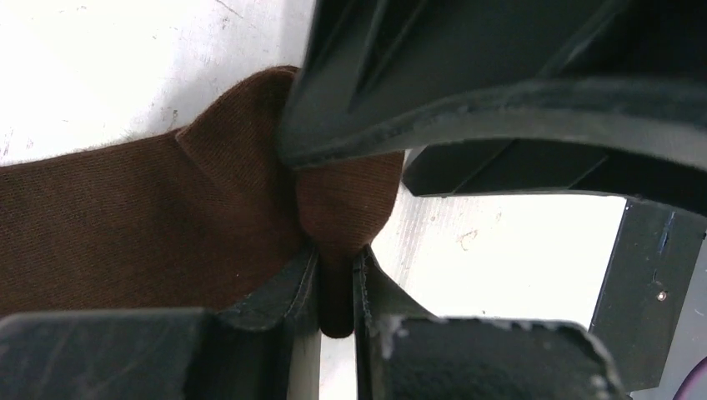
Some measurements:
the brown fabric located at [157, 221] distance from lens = 0.12 m.
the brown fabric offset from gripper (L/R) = 0.06 m left.
